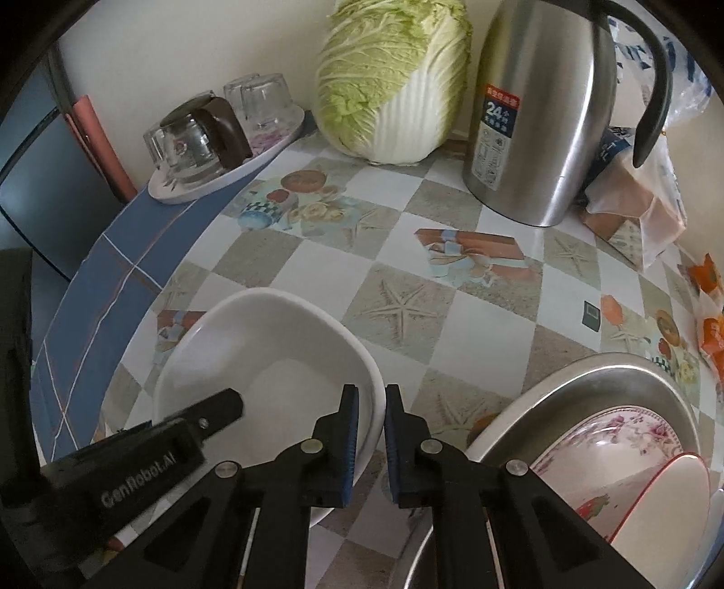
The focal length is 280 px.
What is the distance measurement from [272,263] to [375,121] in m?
0.154

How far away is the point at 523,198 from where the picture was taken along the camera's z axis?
206mm

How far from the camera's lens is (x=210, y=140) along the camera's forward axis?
248 mm

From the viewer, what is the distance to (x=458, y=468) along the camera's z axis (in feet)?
0.214

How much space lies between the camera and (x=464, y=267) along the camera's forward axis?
20.5cm

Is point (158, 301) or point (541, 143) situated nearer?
point (541, 143)

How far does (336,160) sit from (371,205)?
0.096m

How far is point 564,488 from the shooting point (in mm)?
104

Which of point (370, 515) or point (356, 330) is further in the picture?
point (356, 330)

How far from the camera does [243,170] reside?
27.8cm

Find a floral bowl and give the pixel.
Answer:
[634,435]

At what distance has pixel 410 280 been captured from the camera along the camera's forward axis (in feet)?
0.665

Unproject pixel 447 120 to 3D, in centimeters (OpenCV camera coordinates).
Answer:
(7.6, -18.7, 20.4)

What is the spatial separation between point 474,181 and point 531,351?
172mm

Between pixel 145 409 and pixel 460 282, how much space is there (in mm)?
276

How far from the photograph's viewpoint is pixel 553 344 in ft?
0.561

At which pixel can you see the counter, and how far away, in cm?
(452, 326), 18.4 cm

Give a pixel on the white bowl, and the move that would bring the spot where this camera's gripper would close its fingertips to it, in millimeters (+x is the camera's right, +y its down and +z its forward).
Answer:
[271,362], offset (-61, -10, 36)

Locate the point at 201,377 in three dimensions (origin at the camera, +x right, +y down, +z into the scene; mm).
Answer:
(-95, 33, 137)

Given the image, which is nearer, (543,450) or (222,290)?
(543,450)
